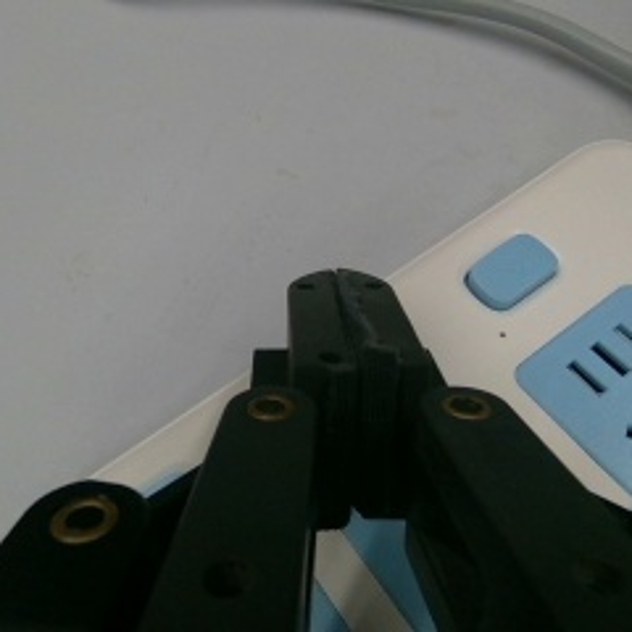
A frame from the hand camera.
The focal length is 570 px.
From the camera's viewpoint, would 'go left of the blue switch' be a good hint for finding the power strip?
no

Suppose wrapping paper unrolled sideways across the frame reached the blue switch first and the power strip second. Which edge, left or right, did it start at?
left

